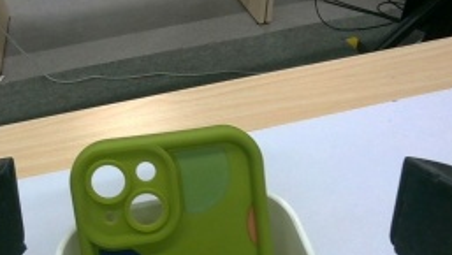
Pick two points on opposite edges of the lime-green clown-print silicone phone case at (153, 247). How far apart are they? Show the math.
Actual span ≈ 7.4 cm
Endpoints: (82, 254), (270, 236)
Apparent span = √((270 - 82)² + (254 - 236)²) = 189 px
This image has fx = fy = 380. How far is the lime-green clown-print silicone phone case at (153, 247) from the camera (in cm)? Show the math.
Distance from the camera = focal length × actual span / apparent span = 380 × 7.4 / 189 = 14.9 cm
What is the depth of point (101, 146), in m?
0.14
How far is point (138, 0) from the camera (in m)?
1.95
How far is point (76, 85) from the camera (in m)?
1.49
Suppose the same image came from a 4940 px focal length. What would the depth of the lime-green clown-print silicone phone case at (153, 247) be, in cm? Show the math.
Distance from the camera = focal length × actual span / apparent span = 4940 × 7.4 / 189 = 193.4 cm
